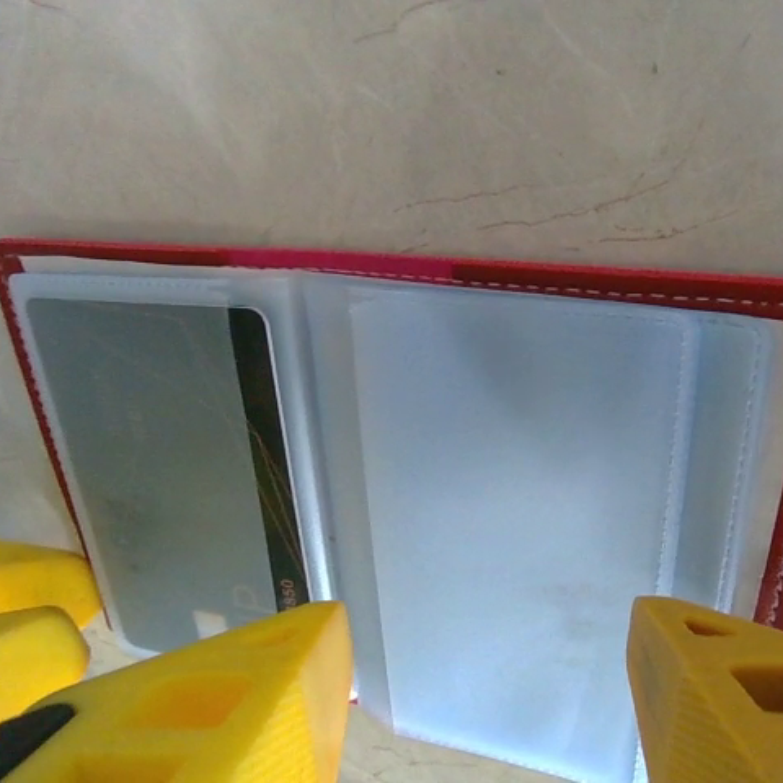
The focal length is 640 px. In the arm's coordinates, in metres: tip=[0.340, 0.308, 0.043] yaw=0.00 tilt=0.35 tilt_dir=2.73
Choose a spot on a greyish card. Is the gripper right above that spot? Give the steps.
Greyish card: at (150, 449)
Spot straight below the gripper: (518, 572)
Gap right in the picture ≈ -0.076 m
Gap up in the picture ≈ 0.014 m
Picture right, in the arm's axes = (cos(yaw), sin(yaw)) = (cos(0.00), sin(0.00)) = (1.000, 0.000)
Picture up, in the arm's axes = (-sin(yaw), cos(yaw)) = (0.000, 1.000)
Move = gap right × picture right + gap up × picture up = -0.076 × (1.000, 0.000) + 0.014 × (0.000, 1.000) = (-0.076, 0.014) m
New position = tip + move = (0.340, 0.308) + (-0.076, 0.014) = (0.264, 0.322) m
Distance to move = √((-0.076)² + 0.014²) = 0.077 m
Lined up (within 0.02 m)? 0.077 ≥ 0.02, so no
